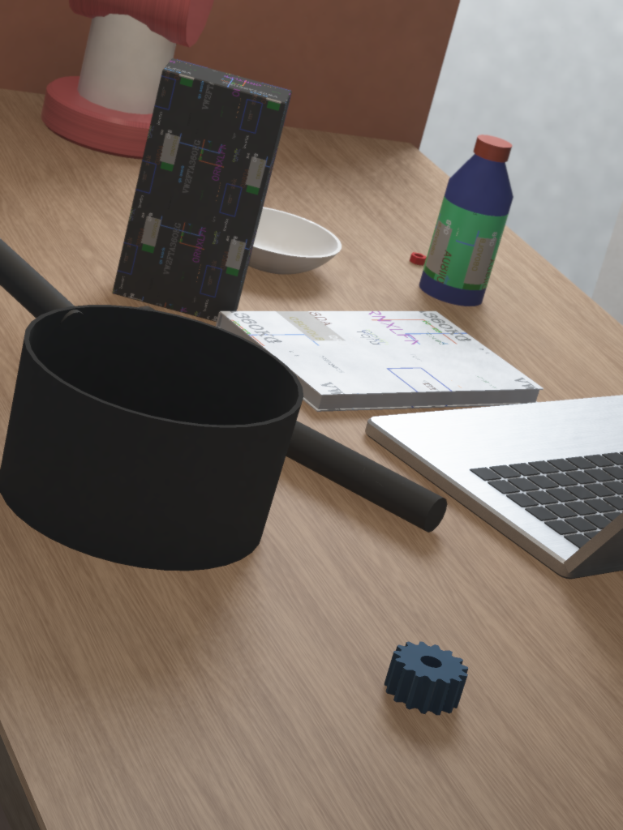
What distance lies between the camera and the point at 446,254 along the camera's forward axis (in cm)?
180.4

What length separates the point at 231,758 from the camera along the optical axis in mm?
1085

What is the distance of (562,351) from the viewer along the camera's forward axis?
1.776 meters

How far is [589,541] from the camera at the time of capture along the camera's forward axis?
1.353 meters

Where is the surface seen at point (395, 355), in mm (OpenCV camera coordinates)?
(63, -45, 1631)

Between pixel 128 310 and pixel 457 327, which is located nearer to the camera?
pixel 128 310

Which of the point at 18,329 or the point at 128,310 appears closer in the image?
the point at 128,310

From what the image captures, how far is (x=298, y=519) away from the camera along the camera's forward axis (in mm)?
1358

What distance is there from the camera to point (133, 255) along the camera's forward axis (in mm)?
1628

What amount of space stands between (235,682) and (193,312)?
1.752 ft

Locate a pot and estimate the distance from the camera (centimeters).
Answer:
(136,459), 121.8 centimeters

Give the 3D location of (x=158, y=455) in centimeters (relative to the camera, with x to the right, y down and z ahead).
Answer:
(-8.6, 2.3, 121.7)

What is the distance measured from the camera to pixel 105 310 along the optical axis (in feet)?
4.419

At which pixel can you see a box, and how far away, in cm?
[200, 190], 160.3 cm

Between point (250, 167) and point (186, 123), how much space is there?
0.185ft

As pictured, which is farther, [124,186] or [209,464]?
[124,186]

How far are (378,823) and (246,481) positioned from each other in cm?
25.9

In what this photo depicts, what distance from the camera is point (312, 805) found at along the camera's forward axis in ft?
3.491

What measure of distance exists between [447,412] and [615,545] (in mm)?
234
